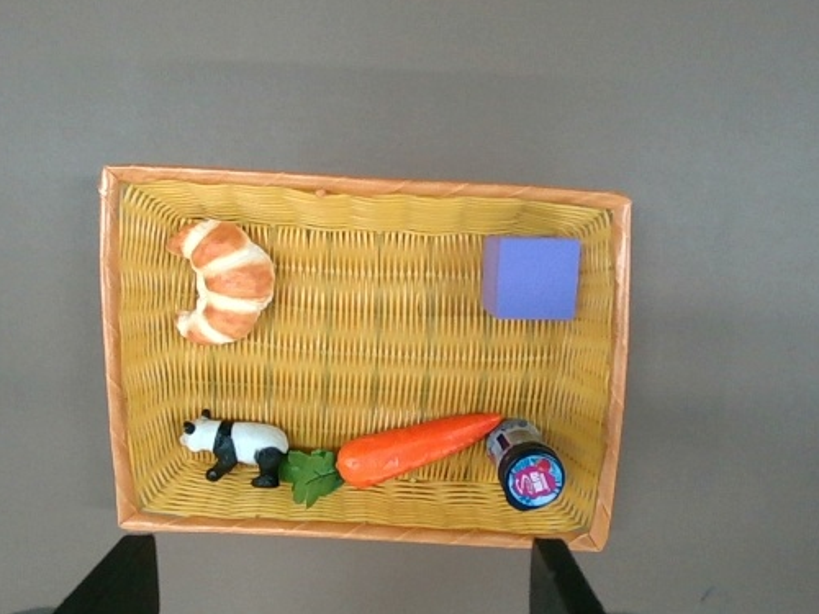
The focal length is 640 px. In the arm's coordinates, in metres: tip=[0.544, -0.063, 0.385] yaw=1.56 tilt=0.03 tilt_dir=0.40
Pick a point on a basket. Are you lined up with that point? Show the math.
Basket: at (375, 338)
Going straight down, the gripper lands at: (366, 356)
Gap right in the picture ≈ 0.009 m
Gap up in the picture ≈ 0.016 m
Picture right, in the arm's axes = (cos(yaw), sin(yaw)) = (cos(1.56), sin(1.56)) = (0.011, 1.000)
Picture up, in the arm's axes = (-sin(yaw), cos(yaw)) = (-1.000, 0.011)
Move = gap right × picture right + gap up × picture up = 0.009 × (0.011, 1.000) + 0.016 × (-1.000, 0.011) = (-0.016, 0.009) m
Target = tip + move = (0.544, -0.063) + (-0.016, 0.009) = (0.528, -0.054) m
Distance to move = √((-0.016)² + 0.009²) = 0.018 m
Lined up (within 0.02 m)? 0.018 < 0.02, so yes
